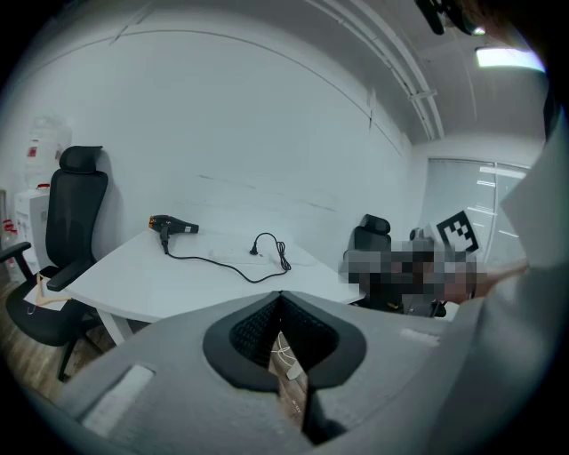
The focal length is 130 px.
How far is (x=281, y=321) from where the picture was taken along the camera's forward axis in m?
0.094

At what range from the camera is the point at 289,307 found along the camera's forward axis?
8.5 centimetres

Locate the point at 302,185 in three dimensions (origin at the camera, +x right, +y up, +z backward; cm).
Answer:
(12.9, 28.5, -90.8)

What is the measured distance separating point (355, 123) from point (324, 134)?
46.3 centimetres

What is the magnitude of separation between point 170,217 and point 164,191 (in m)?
0.190

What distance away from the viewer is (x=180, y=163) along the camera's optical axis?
577mm

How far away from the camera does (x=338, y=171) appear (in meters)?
1.014

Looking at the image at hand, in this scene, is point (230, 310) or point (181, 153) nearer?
point (230, 310)

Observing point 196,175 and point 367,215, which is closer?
point 196,175

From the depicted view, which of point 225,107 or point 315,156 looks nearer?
point 225,107

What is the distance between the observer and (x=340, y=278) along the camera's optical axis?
22.01 inches

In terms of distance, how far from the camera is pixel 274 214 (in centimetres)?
86.8

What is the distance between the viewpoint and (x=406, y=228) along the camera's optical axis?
6.431 feet

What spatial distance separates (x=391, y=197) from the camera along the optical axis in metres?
1.490

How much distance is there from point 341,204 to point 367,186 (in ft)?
1.411

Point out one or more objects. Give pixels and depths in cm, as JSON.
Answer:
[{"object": "dryer", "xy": [173, 226], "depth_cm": 51.9}]

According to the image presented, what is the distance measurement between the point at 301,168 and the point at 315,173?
0.389ft

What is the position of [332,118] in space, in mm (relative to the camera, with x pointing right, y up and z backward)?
(400, 885, -894)
